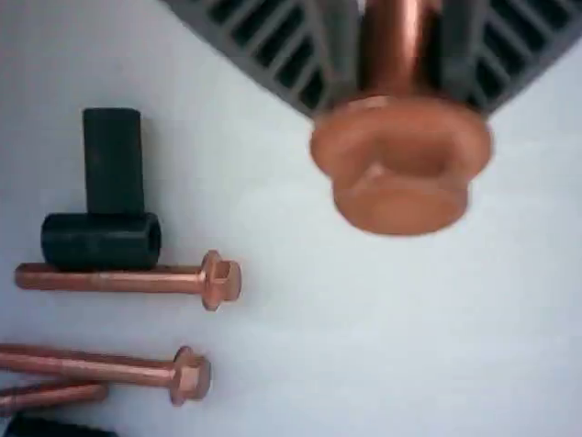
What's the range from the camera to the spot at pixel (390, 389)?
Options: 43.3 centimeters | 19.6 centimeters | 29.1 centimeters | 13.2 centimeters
29.1 centimeters
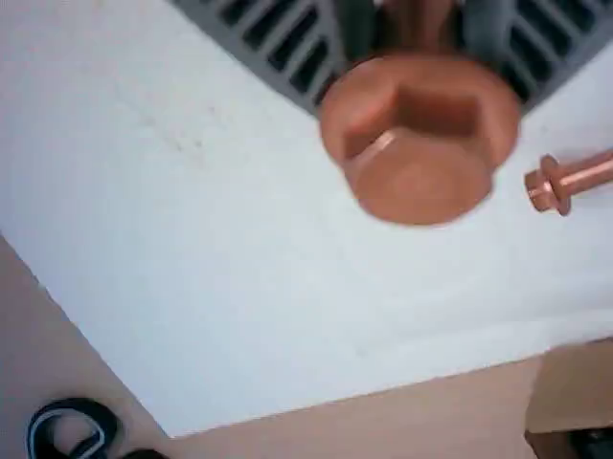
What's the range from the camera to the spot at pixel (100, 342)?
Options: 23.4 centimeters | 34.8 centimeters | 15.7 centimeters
23.4 centimeters
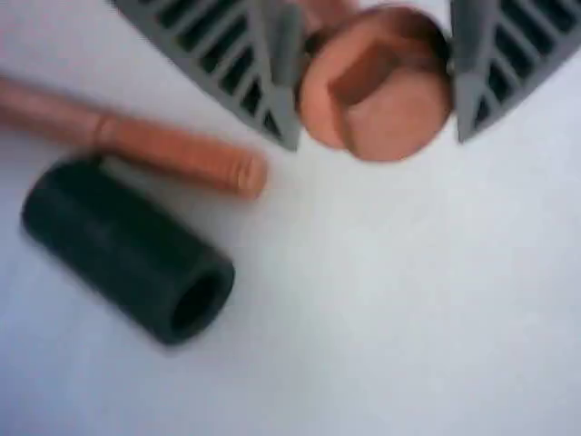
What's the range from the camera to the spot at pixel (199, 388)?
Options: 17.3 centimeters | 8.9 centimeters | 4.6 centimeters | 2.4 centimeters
17.3 centimeters
